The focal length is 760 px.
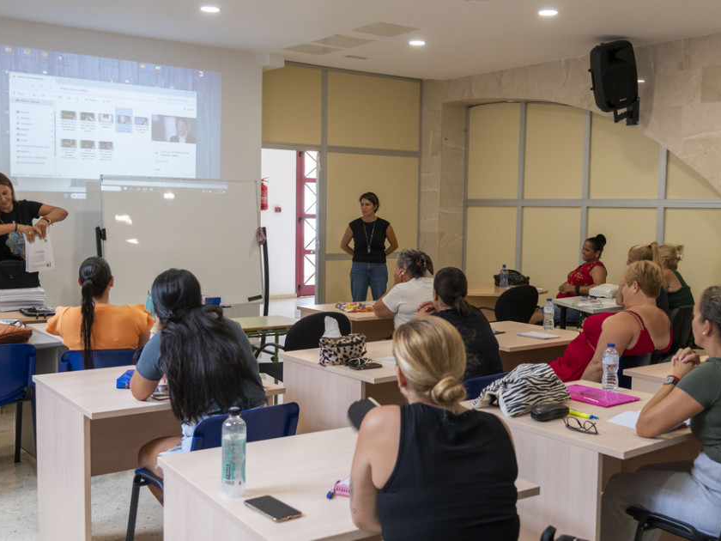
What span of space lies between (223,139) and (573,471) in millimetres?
6357

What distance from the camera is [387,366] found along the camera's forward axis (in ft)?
13.0

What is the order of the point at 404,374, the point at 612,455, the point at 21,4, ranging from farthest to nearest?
the point at 21,4 → the point at 612,455 → the point at 404,374

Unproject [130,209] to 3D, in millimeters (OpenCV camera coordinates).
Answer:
(-2211, -584, 7504)

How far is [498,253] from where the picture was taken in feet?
31.4

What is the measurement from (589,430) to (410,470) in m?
1.08

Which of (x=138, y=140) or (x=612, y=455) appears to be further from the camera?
(x=138, y=140)

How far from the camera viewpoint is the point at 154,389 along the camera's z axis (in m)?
3.18

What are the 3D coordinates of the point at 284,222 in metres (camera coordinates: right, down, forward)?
(-1.22, -0.77, 12.39)

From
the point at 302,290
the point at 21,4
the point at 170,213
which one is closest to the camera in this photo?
the point at 21,4

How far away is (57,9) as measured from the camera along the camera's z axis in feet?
21.7

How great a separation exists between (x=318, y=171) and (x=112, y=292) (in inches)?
119

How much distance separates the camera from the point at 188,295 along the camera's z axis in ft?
9.87

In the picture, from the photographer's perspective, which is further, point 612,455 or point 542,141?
point 542,141

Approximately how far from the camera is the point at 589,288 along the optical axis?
717 cm

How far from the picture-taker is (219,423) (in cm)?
276

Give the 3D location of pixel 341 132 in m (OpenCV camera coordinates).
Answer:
(-0.23, -1.67, 9.31)

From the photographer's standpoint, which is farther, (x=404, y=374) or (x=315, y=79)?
(x=315, y=79)

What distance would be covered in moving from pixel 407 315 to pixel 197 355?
2.60 metres

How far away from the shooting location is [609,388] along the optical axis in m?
3.43

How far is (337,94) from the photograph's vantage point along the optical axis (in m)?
9.23

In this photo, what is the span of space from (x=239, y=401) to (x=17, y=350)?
6.19 ft

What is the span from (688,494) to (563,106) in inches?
266
